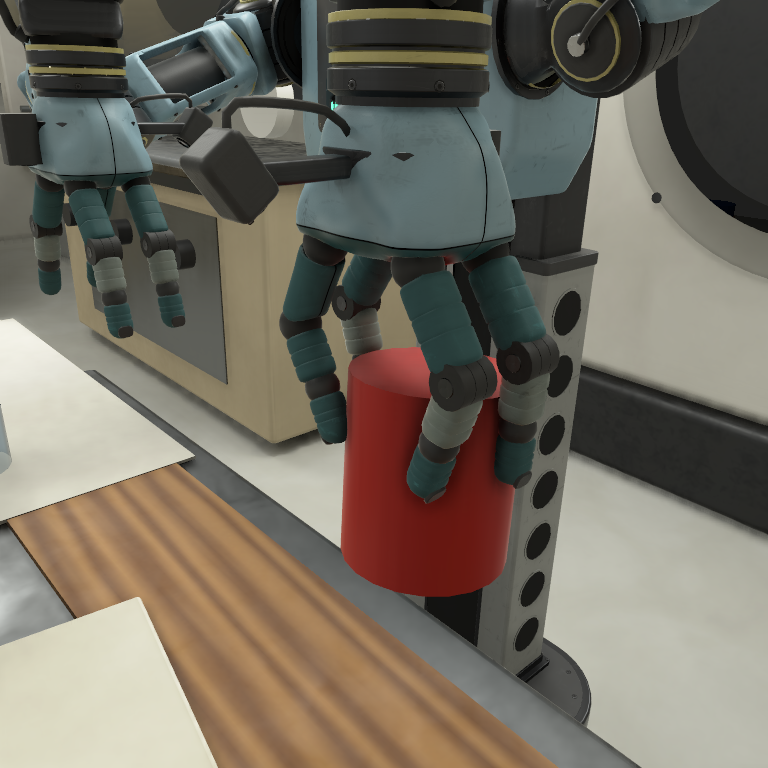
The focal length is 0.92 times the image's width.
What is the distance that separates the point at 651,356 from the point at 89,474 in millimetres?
1758

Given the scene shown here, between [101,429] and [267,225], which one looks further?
[267,225]

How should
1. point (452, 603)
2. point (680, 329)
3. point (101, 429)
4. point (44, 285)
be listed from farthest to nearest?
1. point (680, 329)
2. point (452, 603)
3. point (101, 429)
4. point (44, 285)

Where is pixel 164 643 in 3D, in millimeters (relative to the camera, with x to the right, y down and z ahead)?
(-141, 167, 459)

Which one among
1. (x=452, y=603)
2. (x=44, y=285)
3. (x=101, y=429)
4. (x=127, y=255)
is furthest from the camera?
(x=127, y=255)

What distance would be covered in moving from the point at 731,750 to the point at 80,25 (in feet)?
4.819

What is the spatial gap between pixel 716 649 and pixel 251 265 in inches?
59.57

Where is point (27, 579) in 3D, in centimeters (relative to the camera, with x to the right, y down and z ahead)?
(-26.2, 14.4, 52.3)

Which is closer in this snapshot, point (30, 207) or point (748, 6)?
point (748, 6)

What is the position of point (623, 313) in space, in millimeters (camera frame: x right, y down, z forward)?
(703, -207, 2091)

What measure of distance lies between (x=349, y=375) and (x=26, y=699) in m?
0.283

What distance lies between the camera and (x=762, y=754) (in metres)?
1.279

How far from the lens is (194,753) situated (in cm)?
37.7

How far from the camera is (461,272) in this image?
36.23 inches

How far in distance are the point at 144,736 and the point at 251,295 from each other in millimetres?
1779

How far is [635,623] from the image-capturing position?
158.8 centimetres

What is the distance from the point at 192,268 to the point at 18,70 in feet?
11.590

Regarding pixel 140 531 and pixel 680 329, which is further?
pixel 680 329

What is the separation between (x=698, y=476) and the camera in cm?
200.6

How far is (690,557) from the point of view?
5.968ft

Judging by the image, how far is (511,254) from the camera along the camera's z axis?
859 millimetres

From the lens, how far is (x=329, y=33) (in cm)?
24.9

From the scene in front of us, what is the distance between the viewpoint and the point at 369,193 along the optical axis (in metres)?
0.249
